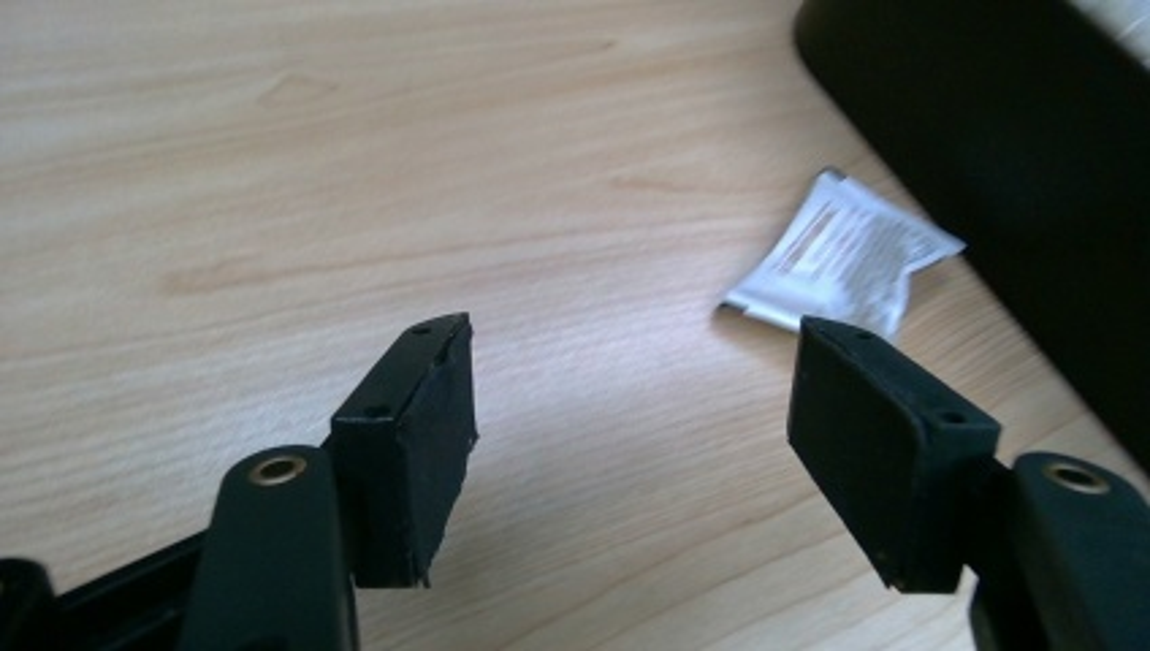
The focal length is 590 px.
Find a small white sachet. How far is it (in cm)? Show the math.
Pixel: (847, 253)
Edges: (787, 229), (901, 316)
Span in the image = sqrt((901 - 787)**2 + (316 - 229)**2) = 143 px
Actual span ~ 3.8 cm
Depth = focal length * actual span / span in the image = 590 * 3.8 / 143 = 15.7 cm
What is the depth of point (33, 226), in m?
0.14
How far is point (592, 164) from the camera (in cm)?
17.1
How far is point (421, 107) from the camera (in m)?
0.17
